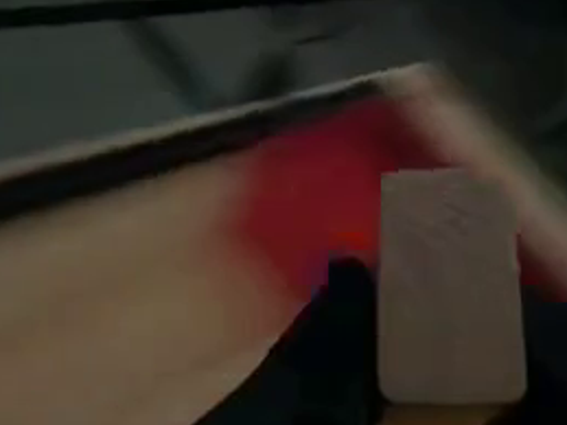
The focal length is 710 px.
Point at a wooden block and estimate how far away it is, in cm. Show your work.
Location: (447, 261)
Opposite edges: (452, 169), (452, 406)
Size in pixels = 406 - 169 = 237 px
Physical size ≈ 2.7 cm
Distance = focal length · physical size / size in pixels = 710 · 2.7 / 237 = 8.1 cm
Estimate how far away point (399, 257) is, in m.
0.080
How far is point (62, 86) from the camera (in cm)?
168.3
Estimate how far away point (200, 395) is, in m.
0.399
